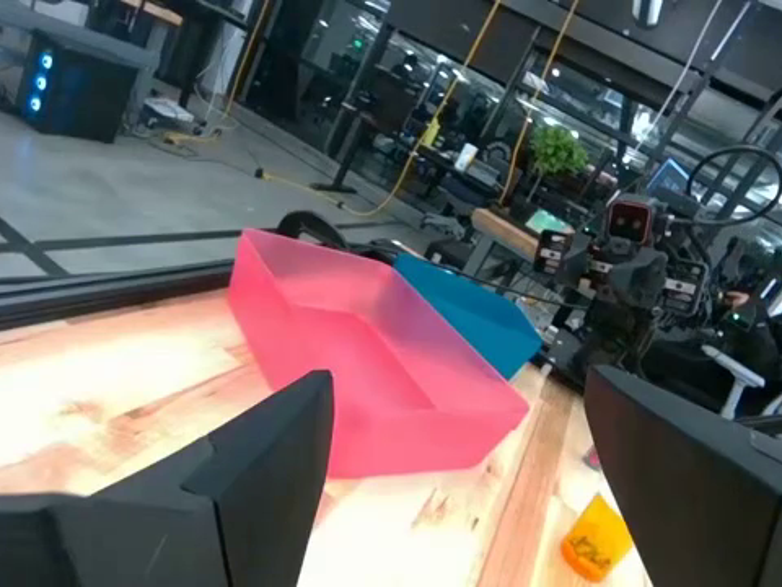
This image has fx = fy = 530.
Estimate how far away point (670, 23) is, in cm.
358.8
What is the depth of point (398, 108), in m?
3.797
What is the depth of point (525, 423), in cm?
58.1
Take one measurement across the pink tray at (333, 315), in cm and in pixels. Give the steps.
True size ≈ 26.4 cm
Edge pixels: (238, 248), (457, 467)
Size in pixels = √((457 − 238)² + (467 − 248)²) = 310 px
